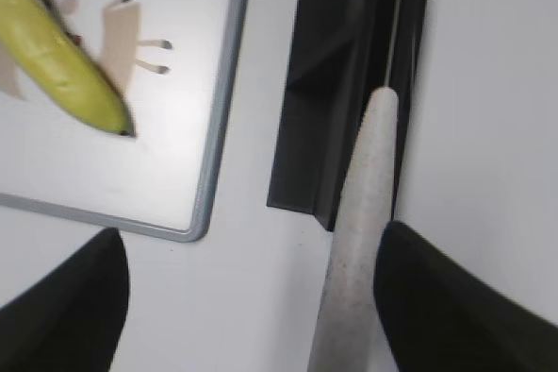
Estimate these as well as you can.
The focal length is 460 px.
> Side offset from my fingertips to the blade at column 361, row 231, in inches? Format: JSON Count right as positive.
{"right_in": 1.4}
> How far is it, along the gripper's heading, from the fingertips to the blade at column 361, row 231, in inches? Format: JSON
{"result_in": 1.1}
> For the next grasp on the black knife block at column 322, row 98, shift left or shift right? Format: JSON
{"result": "right"}
